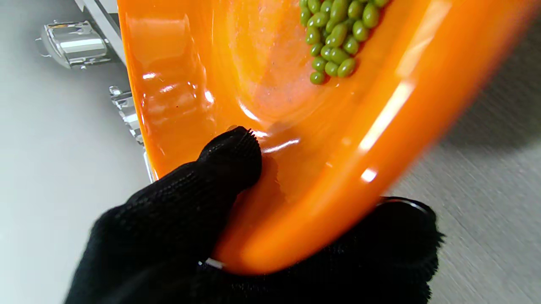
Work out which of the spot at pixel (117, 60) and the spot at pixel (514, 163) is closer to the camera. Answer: The spot at pixel (514, 163).
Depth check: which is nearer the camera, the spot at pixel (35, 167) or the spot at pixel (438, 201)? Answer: The spot at pixel (438, 201).
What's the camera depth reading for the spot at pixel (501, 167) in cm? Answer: Approximately 10.0 cm.
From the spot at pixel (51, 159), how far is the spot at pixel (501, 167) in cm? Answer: Approximately 47.8 cm.
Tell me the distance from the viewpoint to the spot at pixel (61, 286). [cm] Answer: Approximately 27.0 cm.
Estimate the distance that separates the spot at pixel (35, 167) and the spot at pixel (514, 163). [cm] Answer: Approximately 48.8 cm.
